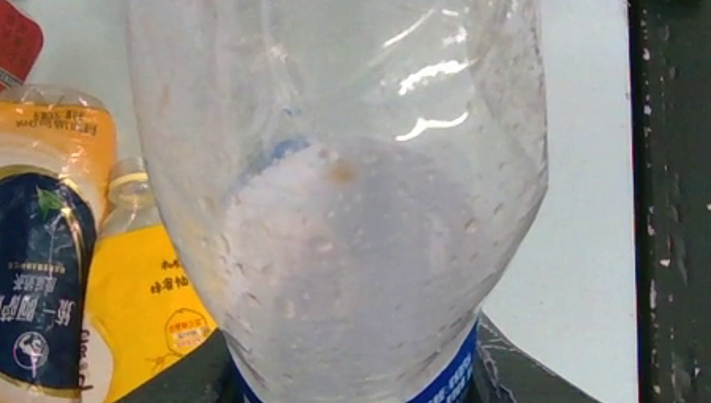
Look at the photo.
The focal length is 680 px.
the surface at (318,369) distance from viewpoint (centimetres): 8
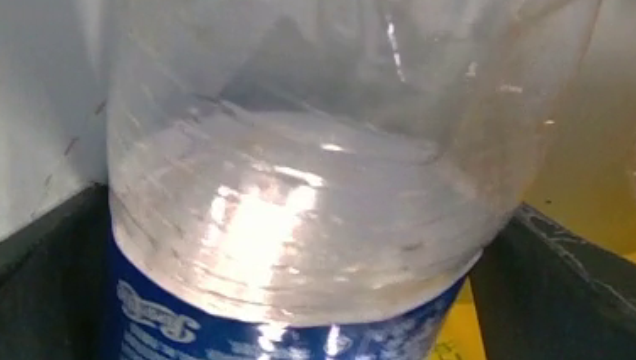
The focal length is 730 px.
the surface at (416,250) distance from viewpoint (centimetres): 11
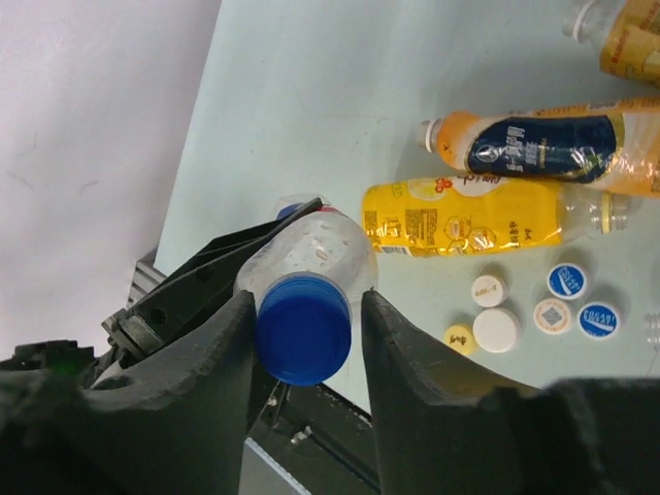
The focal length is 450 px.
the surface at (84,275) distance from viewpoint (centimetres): 72
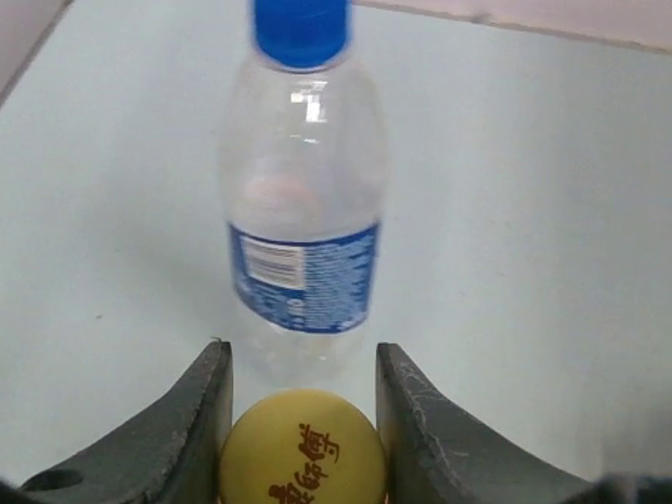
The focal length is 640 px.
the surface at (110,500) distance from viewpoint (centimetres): 6
